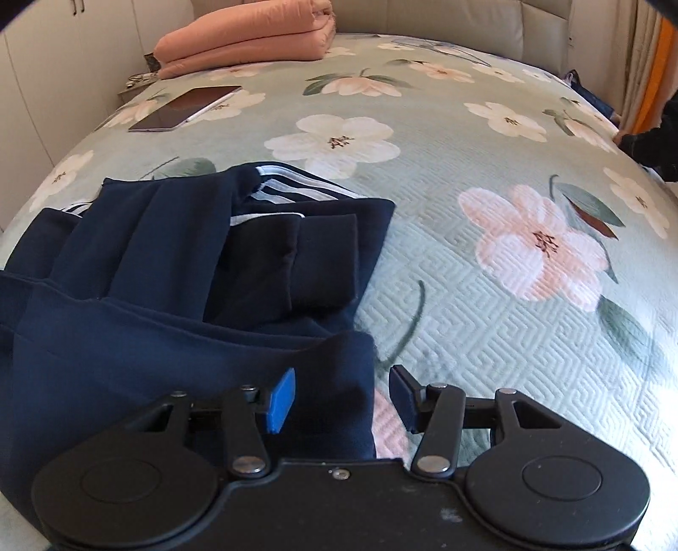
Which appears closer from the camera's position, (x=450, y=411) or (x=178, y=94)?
(x=450, y=411)

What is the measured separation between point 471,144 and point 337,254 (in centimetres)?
34.7

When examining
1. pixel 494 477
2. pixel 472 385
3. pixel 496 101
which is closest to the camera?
pixel 494 477

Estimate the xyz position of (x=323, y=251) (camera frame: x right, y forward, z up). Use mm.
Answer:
(-15, 241, 34)

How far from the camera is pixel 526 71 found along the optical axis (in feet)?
2.932

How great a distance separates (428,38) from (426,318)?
4.607 feet

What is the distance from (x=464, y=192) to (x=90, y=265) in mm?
416

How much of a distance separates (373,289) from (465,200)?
17.7 centimetres

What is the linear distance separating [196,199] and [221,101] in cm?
45.6

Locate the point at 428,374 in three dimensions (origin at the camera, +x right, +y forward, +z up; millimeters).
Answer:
(63, 223, -59)

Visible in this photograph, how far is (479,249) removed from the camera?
296mm

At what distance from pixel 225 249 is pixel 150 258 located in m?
0.068

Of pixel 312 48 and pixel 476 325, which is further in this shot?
pixel 312 48

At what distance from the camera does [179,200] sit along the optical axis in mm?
266

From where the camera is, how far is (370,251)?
26.1cm

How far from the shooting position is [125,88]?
1.136 meters

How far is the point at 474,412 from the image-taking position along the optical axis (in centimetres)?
8.5

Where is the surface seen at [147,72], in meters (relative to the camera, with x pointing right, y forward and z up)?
(-1.148, 1.218, 1.305)

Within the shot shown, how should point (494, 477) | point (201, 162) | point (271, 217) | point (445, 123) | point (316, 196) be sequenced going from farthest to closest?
point (445, 123)
point (201, 162)
point (316, 196)
point (271, 217)
point (494, 477)

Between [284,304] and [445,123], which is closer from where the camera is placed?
[284,304]

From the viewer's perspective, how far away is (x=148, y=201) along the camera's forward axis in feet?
0.881

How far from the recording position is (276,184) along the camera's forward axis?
0.311 meters

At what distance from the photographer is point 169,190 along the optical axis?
0.891 ft
